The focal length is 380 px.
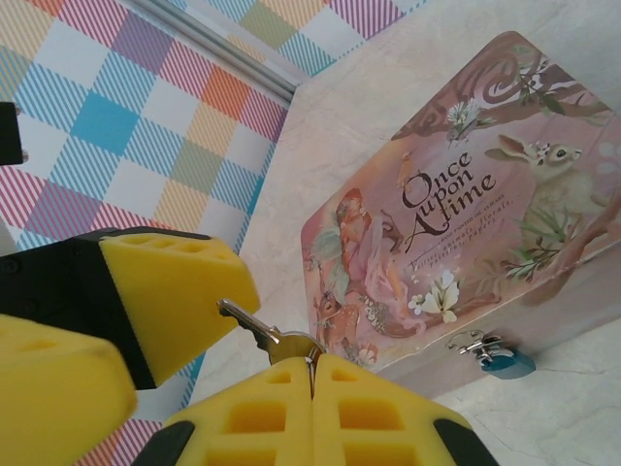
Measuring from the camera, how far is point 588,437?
8.46 inches

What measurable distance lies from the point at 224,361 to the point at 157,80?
1.753ft

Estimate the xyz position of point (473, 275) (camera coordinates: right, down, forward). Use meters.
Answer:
(0.095, 0.023, 0.215)

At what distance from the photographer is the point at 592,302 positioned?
202 millimetres

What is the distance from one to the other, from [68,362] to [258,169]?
31.06 inches

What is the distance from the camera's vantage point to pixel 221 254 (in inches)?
5.09

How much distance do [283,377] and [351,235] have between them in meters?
0.243

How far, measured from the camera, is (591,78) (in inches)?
11.37

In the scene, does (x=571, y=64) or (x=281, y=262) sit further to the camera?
(x=281, y=262)

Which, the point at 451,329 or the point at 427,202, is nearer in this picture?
the point at 451,329

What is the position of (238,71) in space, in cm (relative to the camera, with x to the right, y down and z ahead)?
(-14.4, -34.6, 80.7)

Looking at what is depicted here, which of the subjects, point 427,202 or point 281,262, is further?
point 281,262

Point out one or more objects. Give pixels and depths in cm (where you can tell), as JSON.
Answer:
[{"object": "padlock", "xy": [503, 361], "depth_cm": 22.7}, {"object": "tin", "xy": [457, 194], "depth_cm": 24.6}, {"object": "key", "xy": [260, 334]}]

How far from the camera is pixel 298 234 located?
1.870 ft

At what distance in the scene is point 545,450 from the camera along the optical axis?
0.228 m

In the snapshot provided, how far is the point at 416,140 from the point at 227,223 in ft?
1.818

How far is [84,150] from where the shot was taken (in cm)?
65.3

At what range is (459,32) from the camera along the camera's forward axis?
43.6 centimetres
